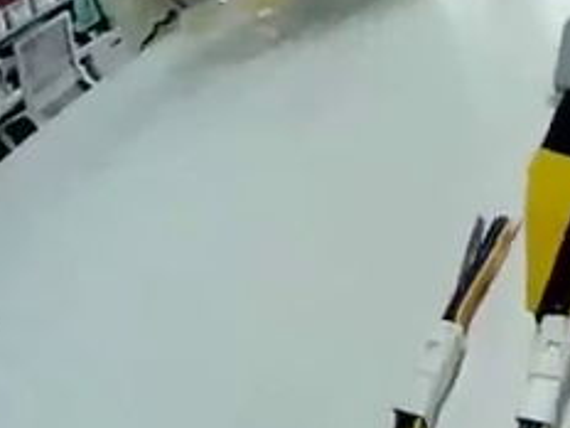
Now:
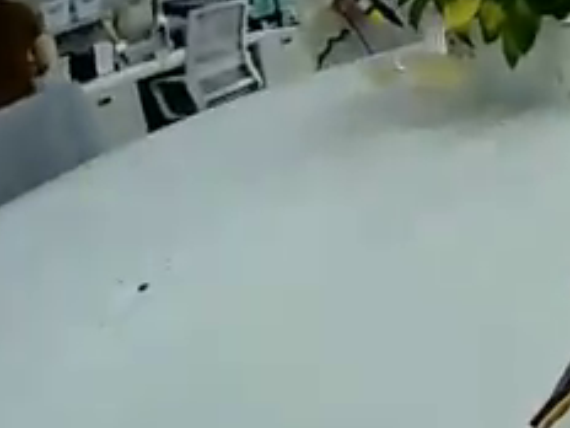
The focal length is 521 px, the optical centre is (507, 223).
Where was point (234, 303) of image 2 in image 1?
[78, 304]
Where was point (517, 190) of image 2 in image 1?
[362, 80]
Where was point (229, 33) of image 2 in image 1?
[59, 53]
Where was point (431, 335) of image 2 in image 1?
[293, 258]
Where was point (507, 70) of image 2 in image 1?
out of view
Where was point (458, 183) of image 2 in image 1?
[296, 94]
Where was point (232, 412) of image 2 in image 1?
out of view
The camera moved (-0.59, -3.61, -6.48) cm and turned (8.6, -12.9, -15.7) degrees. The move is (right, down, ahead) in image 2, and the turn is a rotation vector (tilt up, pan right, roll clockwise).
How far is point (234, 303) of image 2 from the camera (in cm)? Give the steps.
Same point in image 1: (78, 304)
Lens distortion: too large to triangulate
Estimated depth ~ 33.3 cm
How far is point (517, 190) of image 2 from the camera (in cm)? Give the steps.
Same point in image 1: (362, 80)
Lens distortion: too large to triangulate
Estimated depth ~ 47.0 cm
